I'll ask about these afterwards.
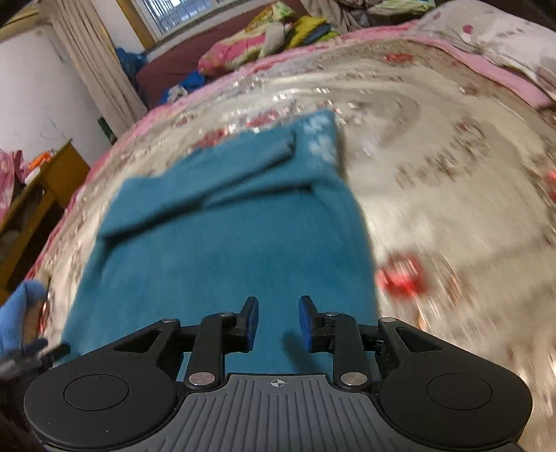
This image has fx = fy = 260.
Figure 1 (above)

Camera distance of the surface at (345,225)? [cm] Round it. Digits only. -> 22
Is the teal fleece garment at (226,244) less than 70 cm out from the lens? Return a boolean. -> True
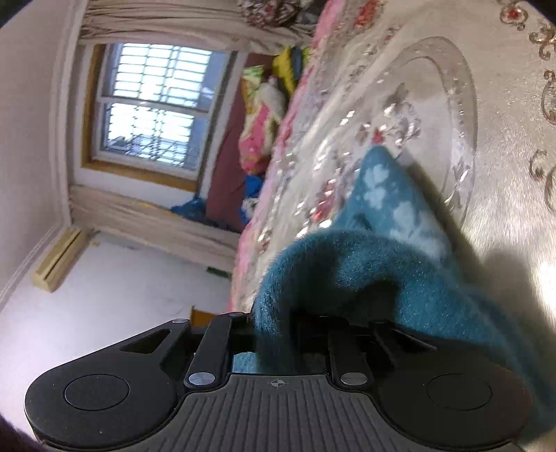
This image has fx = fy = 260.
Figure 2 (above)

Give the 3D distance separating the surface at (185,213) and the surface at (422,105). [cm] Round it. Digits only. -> 252
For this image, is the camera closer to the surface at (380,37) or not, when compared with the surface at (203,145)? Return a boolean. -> True
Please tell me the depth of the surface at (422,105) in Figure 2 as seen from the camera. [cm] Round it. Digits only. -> 20
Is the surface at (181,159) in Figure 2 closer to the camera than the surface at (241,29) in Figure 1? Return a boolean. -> False
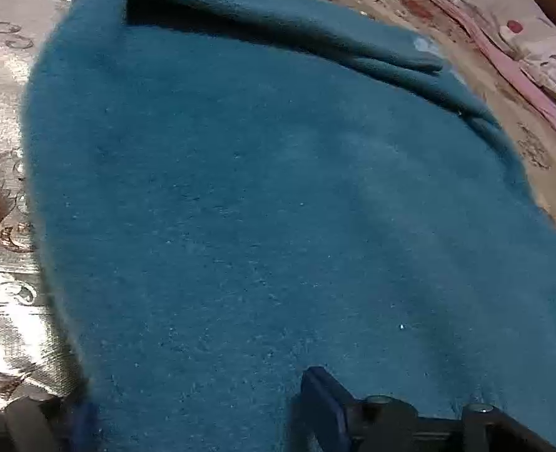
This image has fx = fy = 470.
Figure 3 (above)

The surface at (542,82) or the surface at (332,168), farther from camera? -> surface at (542,82)
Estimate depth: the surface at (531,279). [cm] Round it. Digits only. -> 29
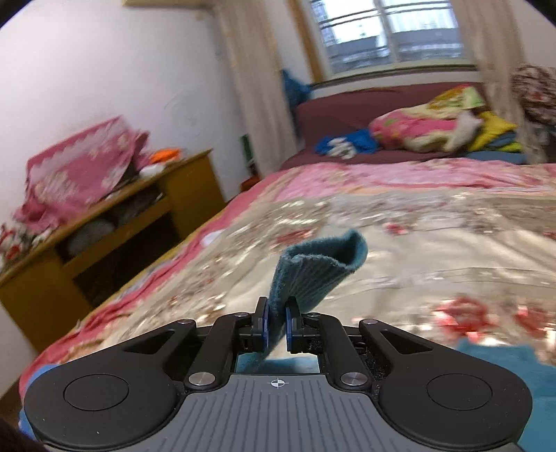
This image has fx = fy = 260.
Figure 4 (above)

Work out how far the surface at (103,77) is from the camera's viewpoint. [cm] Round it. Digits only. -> 116
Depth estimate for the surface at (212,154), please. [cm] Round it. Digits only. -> 206
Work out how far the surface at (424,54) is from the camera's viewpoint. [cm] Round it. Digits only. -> 147
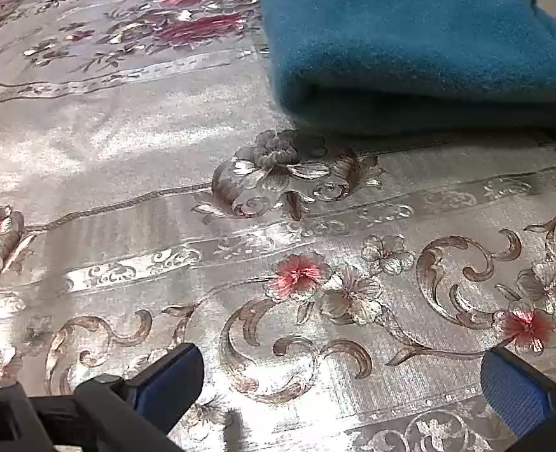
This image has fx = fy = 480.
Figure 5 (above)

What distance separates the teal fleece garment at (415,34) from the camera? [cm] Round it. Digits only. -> 26
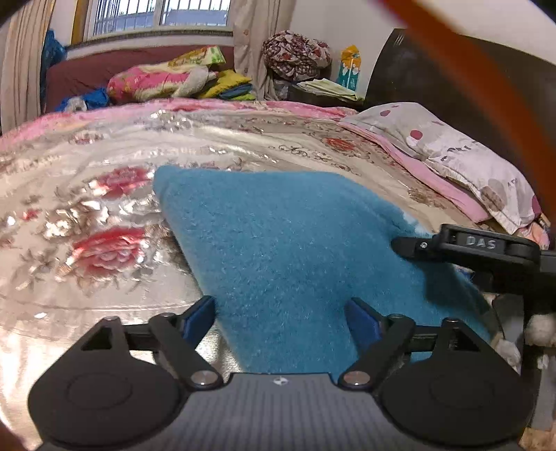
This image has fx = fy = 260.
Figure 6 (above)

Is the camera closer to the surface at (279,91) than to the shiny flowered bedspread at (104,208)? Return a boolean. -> False
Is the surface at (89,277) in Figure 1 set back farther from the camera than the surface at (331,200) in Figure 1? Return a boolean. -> True
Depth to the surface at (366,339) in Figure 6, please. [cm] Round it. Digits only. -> 11
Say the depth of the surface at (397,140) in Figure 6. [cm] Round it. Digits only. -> 69
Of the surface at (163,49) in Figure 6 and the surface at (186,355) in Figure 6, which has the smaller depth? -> surface at (186,355) in Figure 6
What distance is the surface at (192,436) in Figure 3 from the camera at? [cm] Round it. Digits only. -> 14
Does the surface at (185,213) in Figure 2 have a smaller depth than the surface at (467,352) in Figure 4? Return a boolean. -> False
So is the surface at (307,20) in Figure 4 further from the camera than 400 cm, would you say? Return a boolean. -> False
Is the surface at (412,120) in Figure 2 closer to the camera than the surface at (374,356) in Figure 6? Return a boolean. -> False
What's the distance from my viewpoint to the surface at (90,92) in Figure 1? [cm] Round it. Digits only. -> 165
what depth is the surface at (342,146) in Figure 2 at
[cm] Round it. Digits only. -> 38
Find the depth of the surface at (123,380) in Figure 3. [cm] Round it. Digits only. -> 14
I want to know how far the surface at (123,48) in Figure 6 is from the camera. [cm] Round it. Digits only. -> 127
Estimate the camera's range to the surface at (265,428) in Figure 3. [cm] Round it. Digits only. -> 15
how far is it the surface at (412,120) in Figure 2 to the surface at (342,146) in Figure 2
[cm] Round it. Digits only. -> 17
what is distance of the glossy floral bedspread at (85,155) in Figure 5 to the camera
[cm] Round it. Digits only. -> 32
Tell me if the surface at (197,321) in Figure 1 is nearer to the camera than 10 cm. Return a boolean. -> False
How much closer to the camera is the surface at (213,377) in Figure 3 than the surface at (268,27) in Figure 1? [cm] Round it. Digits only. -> 115
